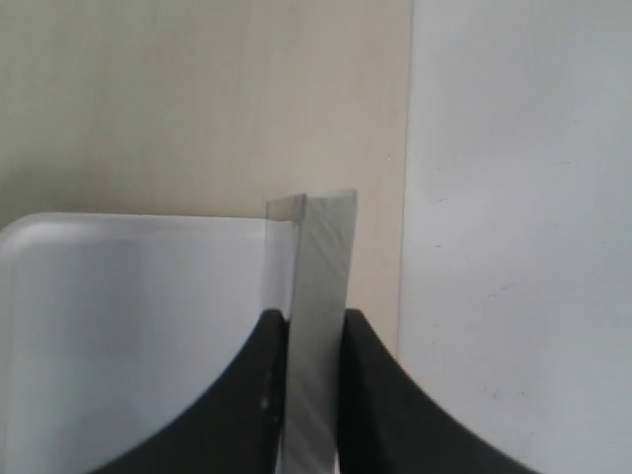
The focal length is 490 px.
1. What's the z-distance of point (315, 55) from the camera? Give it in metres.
The depth is 0.454 m.
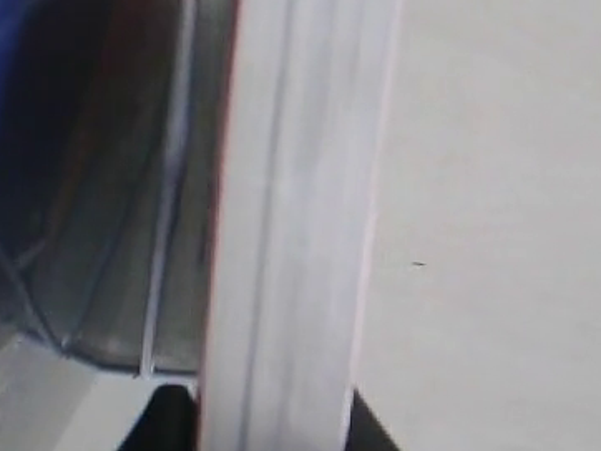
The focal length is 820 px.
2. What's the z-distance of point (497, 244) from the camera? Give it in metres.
The depth is 0.316 m.
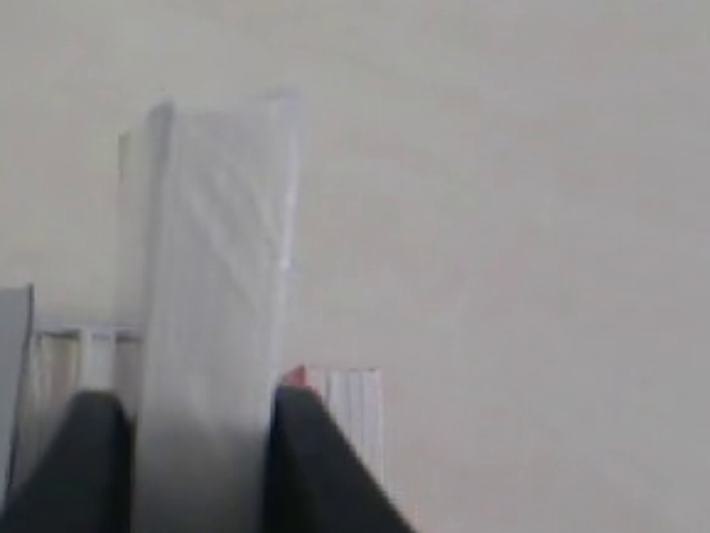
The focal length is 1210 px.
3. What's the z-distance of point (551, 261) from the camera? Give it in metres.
The depth is 0.512 m.
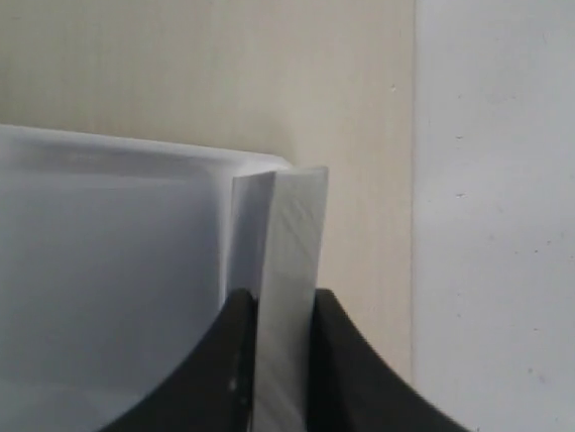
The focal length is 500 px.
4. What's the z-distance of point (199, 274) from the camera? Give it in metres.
The depth is 0.307 m.
